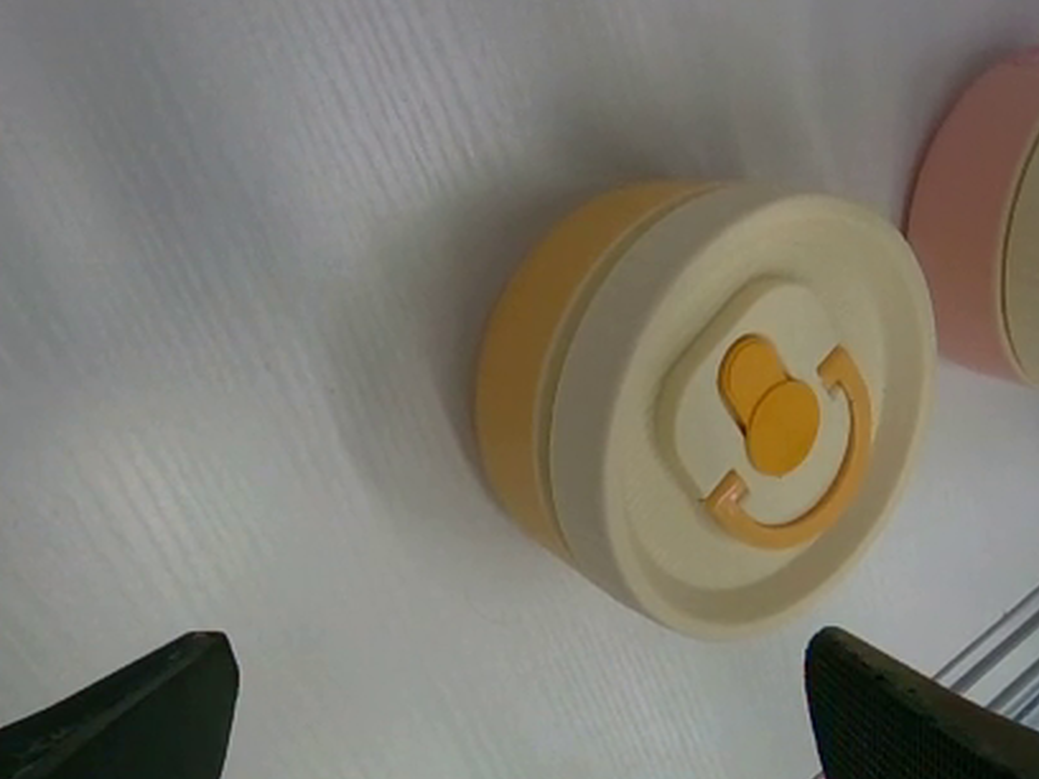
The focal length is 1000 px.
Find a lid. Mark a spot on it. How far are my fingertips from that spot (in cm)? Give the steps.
Where the fingertips would meet: pixel (510, 656), depth ≈ 14.9 cm
Lid: pixel (742, 388), depth ≈ 23.6 cm
Forward = object depth − fingertip depth = 23.6 − 14.9 = 8.7 cm
Right of the fingertips ≈ 5.6 cm
Down from the fingertips ≈ -5.2 cm
Straight-line distance = √(forward² + right² + down²) = √(8.7² + 5.6² + (-5.2)²) = 11.6 cm
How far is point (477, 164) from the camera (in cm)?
25.4
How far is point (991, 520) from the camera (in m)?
0.427
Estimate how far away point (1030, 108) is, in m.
0.287
